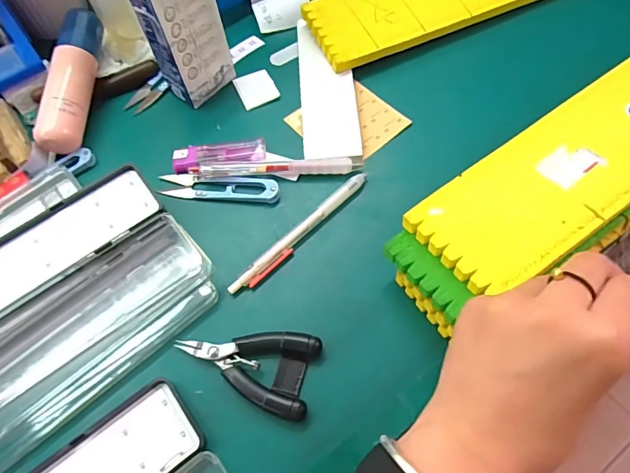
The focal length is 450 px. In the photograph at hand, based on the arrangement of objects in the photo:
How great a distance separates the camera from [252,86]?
1.375 feet

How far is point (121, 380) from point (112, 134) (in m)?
0.23

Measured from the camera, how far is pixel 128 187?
342mm

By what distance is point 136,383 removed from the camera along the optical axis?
11.54 inches

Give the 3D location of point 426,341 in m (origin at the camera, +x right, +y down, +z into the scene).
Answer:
(0.075, 0.071, 0.306)

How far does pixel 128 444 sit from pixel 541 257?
0.920ft

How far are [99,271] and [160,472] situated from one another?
0.466 feet

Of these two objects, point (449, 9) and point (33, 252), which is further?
point (449, 9)

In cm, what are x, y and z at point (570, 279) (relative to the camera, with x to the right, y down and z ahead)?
(12.2, 2.1, 22.0)

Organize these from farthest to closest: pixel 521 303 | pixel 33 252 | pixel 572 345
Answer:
pixel 33 252, pixel 521 303, pixel 572 345

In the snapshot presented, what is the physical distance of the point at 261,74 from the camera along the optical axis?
42.7 centimetres

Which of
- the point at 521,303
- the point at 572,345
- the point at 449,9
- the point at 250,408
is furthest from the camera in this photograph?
the point at 449,9

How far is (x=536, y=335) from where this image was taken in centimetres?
20.5

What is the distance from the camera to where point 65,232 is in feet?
1.07

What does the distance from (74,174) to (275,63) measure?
215 millimetres

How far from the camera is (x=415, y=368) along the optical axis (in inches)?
11.82

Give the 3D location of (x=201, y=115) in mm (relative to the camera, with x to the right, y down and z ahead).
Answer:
(-114, -121, 442)

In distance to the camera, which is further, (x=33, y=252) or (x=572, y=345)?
(x=33, y=252)

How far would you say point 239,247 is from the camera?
343 mm

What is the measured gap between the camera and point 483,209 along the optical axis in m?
0.29

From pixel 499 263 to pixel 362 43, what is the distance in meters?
0.24

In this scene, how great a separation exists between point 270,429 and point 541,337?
0.17 m

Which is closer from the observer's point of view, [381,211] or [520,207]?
[520,207]
